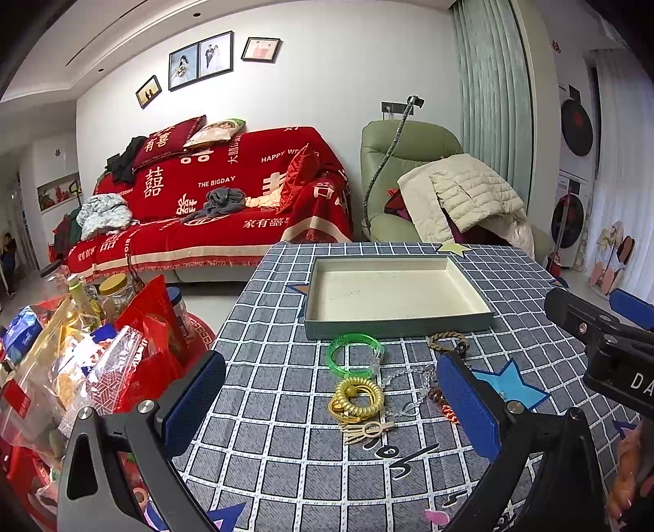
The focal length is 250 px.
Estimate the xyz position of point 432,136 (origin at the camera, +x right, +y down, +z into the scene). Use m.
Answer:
(0.663, -0.923, 1.341)

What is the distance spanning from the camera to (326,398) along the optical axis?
0.877ft

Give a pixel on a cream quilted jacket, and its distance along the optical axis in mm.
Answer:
(470, 196), 775 mm

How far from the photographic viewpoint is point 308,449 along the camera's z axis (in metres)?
0.21

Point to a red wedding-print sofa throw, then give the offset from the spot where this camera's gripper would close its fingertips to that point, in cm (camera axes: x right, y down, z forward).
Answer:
[228,169], offset (-73.4, -83.6, 147.3)

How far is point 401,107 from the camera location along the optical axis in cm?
160.0

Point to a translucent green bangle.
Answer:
(355, 354)

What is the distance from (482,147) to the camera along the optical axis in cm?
137.4

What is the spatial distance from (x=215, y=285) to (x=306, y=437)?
5.005 feet

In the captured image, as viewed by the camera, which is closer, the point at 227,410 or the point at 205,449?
the point at 205,449

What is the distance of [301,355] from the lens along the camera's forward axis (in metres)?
0.33

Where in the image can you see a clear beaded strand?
(408, 388)

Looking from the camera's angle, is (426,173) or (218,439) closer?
(218,439)

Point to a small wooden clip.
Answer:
(367, 431)

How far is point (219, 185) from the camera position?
5.309ft

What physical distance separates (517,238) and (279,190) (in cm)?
137.3

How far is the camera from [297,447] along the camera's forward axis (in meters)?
0.21

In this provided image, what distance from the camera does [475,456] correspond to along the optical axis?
0.18 m

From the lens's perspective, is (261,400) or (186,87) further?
(186,87)

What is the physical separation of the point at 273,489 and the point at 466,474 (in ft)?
0.60

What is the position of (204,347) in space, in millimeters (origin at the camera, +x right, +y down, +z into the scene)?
(-344, 185, 614)

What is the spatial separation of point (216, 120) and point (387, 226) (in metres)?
1.78

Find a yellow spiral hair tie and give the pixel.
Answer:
[359,399]
